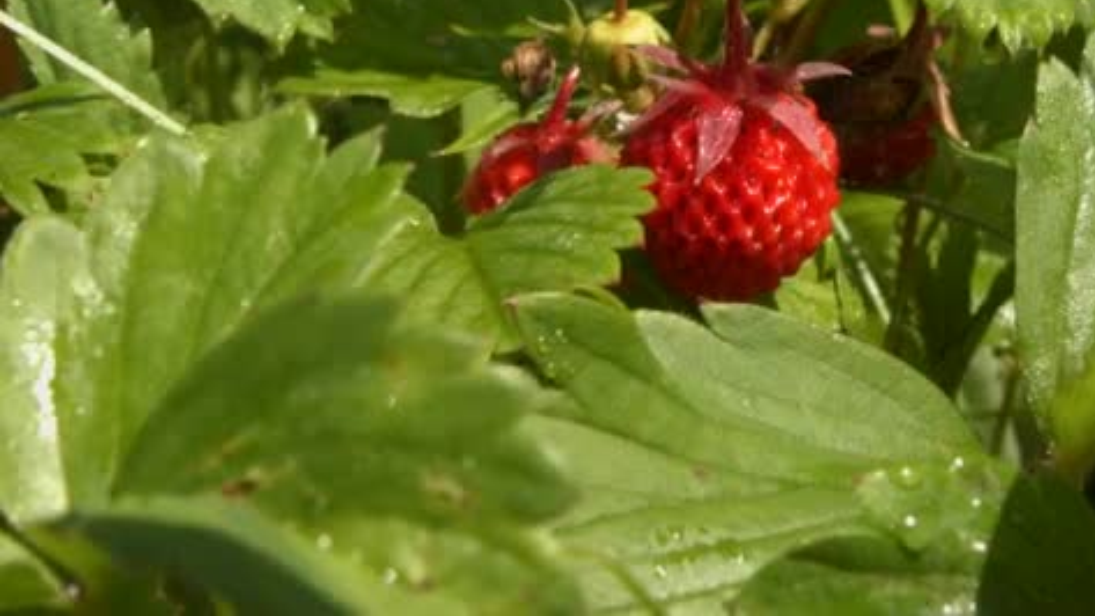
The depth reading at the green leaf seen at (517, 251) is 7in.
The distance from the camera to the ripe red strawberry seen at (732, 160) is 8in.
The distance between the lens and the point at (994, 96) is 9in.
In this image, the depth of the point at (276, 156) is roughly 7in.
